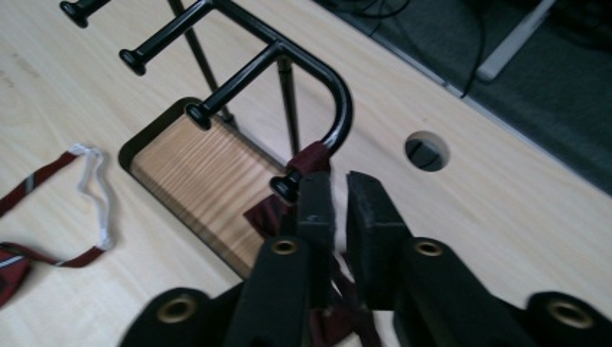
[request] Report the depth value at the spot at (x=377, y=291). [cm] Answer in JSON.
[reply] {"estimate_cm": 8}
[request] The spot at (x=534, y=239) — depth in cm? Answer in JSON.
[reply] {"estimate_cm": 30}
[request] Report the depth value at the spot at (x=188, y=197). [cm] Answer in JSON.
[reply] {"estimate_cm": 30}
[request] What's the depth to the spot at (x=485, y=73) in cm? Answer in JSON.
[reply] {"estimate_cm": 120}
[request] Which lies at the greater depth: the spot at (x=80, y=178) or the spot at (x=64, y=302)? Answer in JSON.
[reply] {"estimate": "spot at (x=80, y=178)"}
